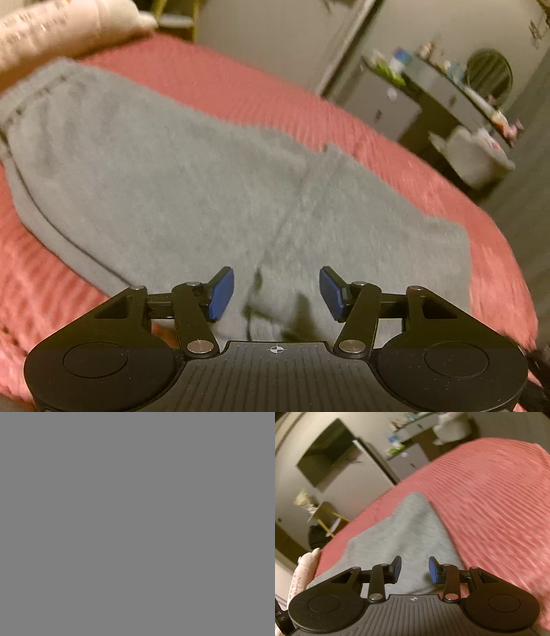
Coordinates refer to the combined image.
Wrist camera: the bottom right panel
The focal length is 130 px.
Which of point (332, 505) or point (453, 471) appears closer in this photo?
point (453, 471)

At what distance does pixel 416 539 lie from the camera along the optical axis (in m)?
0.271

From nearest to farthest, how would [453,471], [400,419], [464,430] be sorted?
[453,471], [464,430], [400,419]

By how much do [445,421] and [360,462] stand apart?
1.322 metres

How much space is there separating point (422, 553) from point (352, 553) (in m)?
0.241

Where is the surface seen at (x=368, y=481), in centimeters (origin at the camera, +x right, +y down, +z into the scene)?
(-72.7, -73.8, 181.9)

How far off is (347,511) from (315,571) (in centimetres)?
161.7

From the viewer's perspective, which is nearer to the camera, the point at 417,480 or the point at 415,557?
the point at 415,557

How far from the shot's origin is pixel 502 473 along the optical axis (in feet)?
0.918

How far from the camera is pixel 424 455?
4.392 feet

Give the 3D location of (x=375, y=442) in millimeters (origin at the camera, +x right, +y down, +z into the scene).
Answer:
(-539, -1192, 1422)

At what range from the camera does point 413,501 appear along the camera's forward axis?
0.354 m

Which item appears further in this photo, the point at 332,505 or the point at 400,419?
the point at 332,505

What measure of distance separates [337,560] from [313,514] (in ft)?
5.333

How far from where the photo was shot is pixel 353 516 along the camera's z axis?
2108 mm

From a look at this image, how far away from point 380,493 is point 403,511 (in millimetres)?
1792

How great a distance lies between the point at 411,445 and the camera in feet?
4.082

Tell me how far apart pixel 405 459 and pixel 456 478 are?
3.843 feet

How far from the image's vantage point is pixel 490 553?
19.5 centimetres

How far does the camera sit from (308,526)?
1.912 meters

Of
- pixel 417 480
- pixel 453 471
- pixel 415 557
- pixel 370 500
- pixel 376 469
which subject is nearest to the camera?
pixel 415 557

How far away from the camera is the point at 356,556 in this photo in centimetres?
34.6

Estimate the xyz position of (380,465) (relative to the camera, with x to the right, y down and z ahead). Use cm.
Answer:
(-45.2, -82.6, 147.7)
